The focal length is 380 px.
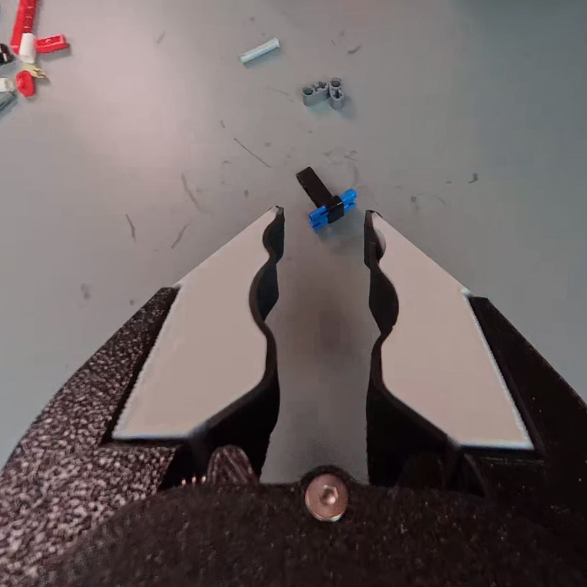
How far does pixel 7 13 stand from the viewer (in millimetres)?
230

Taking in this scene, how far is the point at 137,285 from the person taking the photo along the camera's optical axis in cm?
18.2

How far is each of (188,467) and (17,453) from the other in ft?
0.093

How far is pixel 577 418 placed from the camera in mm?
65

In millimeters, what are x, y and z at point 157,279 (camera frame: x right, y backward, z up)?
(-62, -182, 8)

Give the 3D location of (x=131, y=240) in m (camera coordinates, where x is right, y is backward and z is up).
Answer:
(-0.078, -0.188, 0.027)

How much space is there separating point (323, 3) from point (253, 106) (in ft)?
0.283

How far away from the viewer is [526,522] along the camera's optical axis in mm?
50

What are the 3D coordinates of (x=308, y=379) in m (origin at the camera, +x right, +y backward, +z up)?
(0.007, -0.165, -0.035)

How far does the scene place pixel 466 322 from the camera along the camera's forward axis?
8.4cm

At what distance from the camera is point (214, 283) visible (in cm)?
10.0

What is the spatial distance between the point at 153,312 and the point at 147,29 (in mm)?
215

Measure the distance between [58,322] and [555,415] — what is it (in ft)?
0.627

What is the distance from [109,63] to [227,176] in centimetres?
10.6

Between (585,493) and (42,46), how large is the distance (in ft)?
0.984

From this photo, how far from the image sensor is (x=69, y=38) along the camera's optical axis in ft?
0.727

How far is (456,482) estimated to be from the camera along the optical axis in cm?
6.7

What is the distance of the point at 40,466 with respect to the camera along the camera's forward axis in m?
0.065
